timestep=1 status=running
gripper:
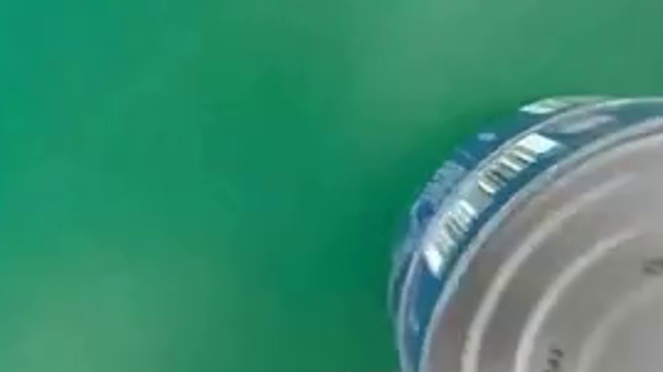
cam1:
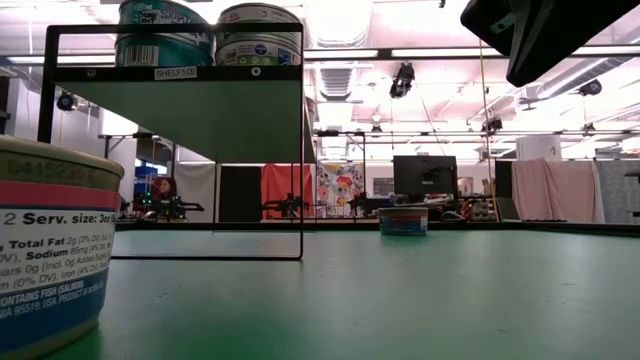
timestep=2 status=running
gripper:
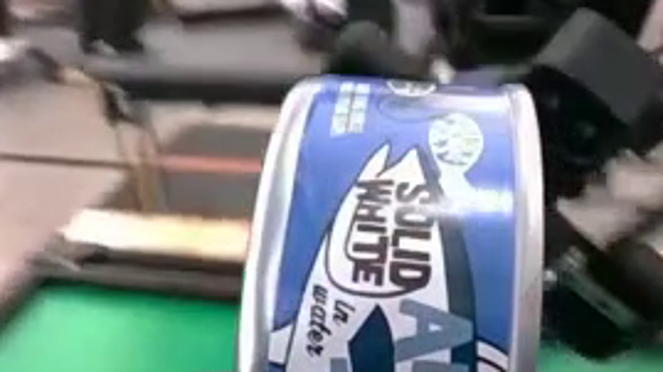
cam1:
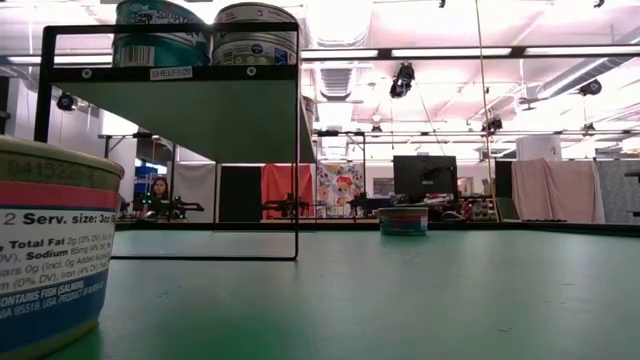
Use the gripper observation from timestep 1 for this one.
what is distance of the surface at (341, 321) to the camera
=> 17.8cm
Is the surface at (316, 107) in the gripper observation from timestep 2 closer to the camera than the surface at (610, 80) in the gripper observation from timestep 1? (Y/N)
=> Y
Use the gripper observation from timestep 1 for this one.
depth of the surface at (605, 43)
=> 16.9cm
